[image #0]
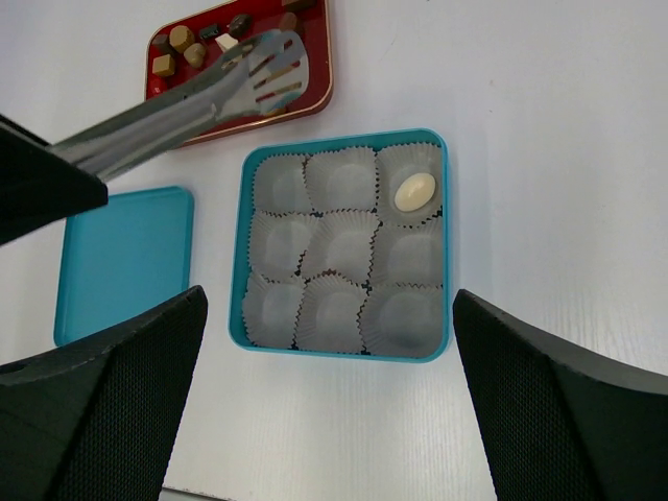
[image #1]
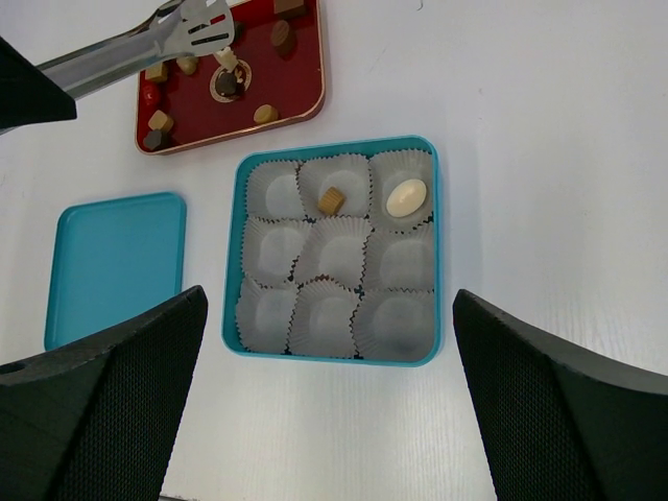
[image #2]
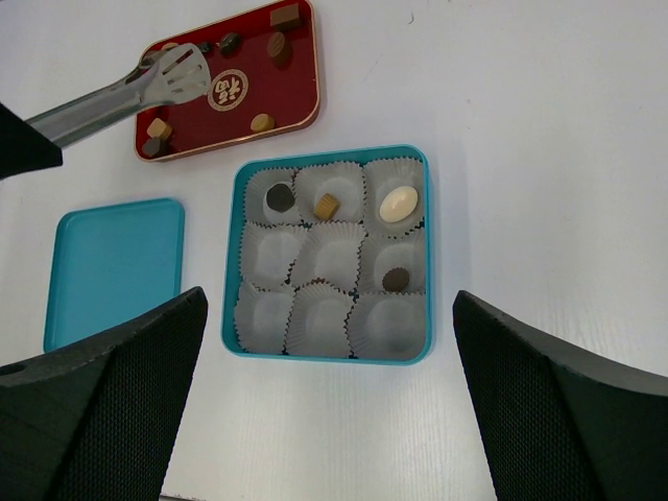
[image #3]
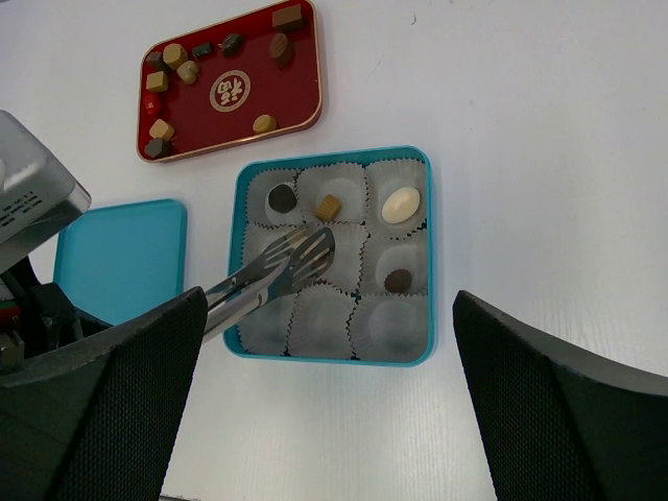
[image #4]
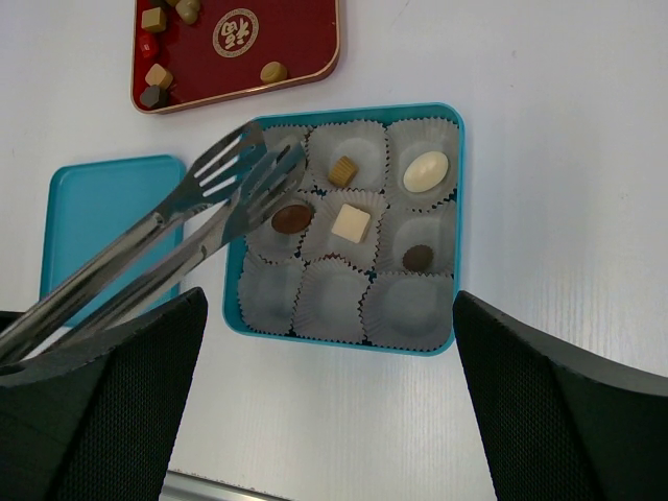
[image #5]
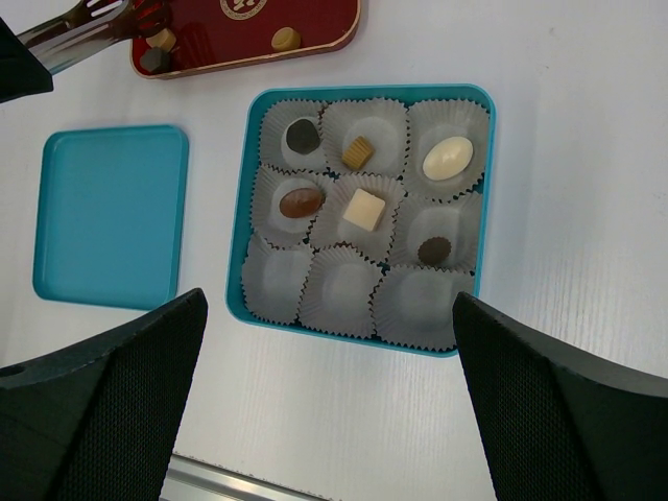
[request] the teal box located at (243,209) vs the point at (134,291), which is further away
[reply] point at (134,291)
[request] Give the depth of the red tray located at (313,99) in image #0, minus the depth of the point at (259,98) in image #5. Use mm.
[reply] 107
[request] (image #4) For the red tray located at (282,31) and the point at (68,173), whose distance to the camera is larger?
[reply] point at (68,173)
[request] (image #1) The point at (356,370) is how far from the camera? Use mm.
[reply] 365
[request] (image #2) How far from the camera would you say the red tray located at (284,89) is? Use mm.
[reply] 462
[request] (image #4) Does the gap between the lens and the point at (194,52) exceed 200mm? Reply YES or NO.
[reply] YES.
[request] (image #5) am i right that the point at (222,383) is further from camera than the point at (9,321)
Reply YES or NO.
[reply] NO.
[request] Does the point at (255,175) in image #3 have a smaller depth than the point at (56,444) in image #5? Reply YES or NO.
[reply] NO.
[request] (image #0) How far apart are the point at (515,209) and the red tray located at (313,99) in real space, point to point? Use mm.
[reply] 229
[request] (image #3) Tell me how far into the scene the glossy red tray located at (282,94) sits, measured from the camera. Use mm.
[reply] 463
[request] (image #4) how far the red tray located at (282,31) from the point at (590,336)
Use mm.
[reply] 389
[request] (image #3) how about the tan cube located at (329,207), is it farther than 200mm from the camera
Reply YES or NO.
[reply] YES.
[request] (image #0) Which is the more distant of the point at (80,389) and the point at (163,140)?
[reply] point at (163,140)
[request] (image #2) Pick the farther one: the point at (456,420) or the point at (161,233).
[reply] point at (161,233)
